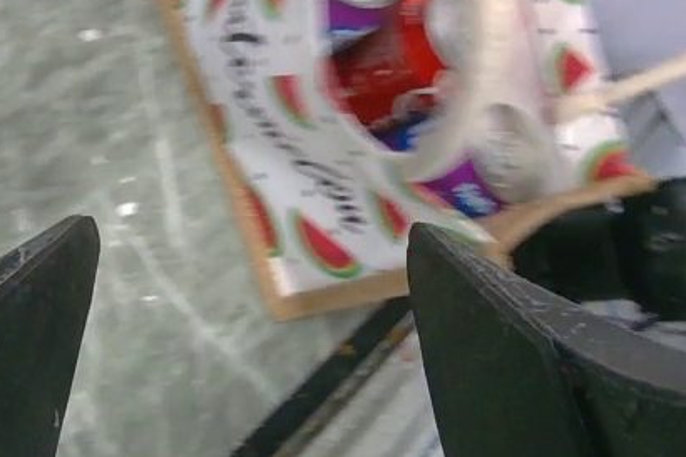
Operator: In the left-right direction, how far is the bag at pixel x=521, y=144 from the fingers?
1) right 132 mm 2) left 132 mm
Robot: 1
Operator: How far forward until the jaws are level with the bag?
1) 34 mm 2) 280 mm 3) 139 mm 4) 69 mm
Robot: 3
